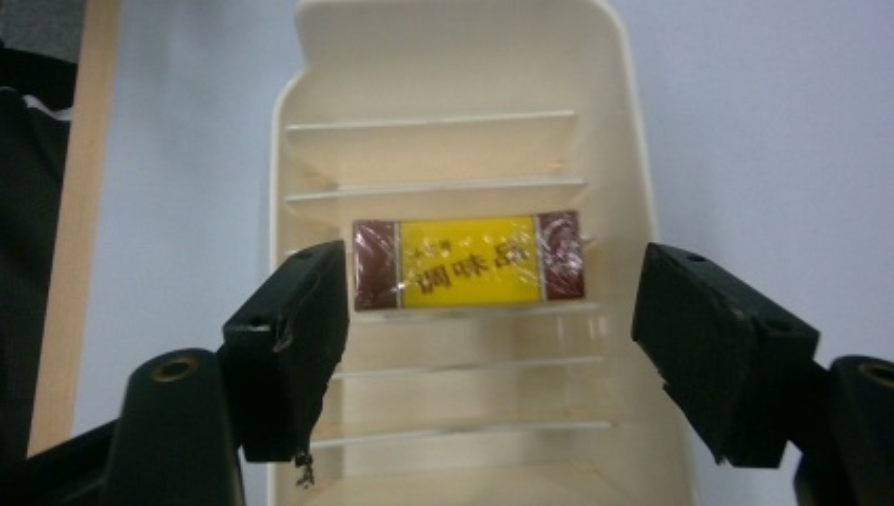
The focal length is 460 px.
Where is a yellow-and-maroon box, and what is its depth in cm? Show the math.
Pixel: (467, 262)
Opposite edges: (355, 265), (580, 255)
Size in pixels = sqrt((580 - 355)^2 + (265 - 255)^2) = 225 px
Real size ≈ 5.7 cm
Distance = focal length * real size / size in pixels = 460 * 5.7 / 225 = 11.7 cm
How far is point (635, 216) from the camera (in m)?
0.160
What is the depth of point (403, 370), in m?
0.229
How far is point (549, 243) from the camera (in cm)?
11.7
